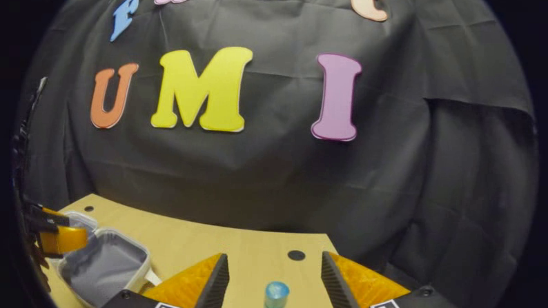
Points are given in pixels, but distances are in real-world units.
As the crow flies, the point at (298, 19) to the point at (310, 262) is 0.999 m.
As the crow flies, the point at (285, 83) to the point at (281, 278) is 0.702 m.
As the crow flies, the point at (333, 37) to the point at (114, 103) is 0.964 m.
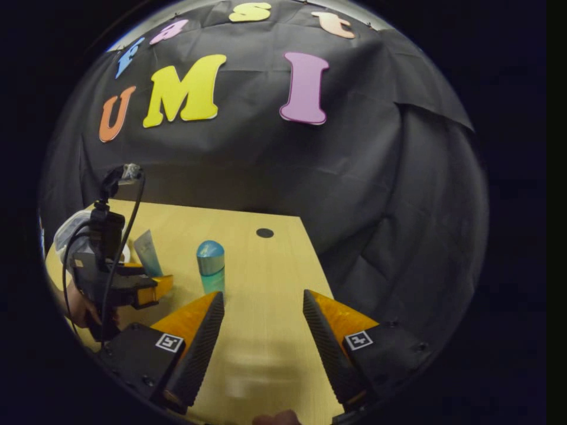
As the crow flies, the point at (127, 342) to the point at (320, 145) is 0.809 m.
As the crow flies, the point at (281, 186) to the point at (206, 163) is 0.315 m.
As the crow flies, the point at (359, 158) to the point at (371, 130) is 0.167 m.
